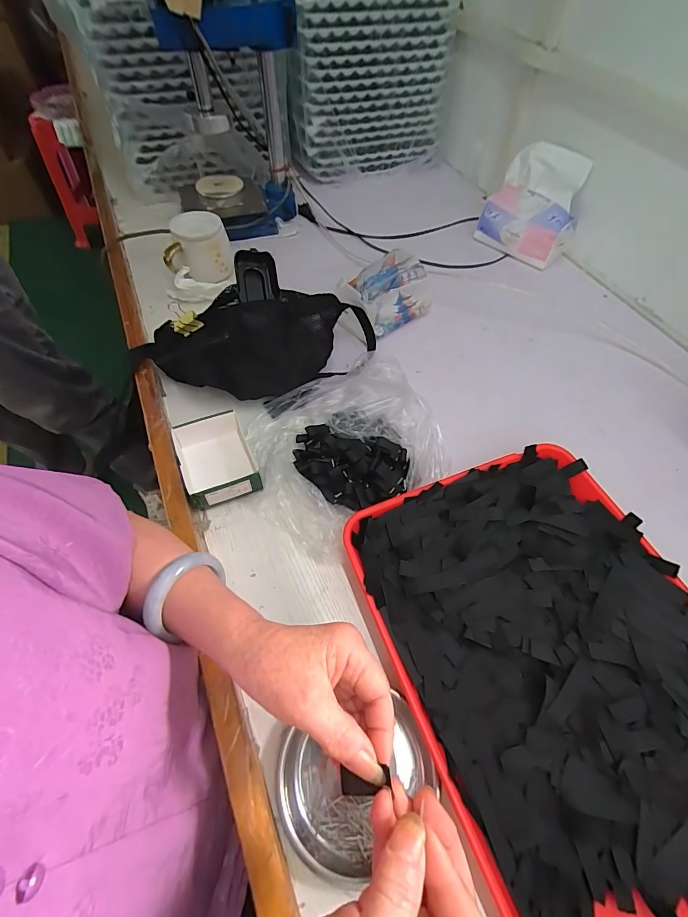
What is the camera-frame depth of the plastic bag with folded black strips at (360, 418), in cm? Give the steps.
Edges: (262, 514), (415, 393)
Actual size across the line of sight ≈ 23.9 cm
Size in pixels = √((415 - 262)² + (514 - 393)²) = 195 px
Focal length ≈ 390 px
Distance from the camera = focal length × actual size / size in pixels = 390 × 23.9 / 195 = 47.8 cm
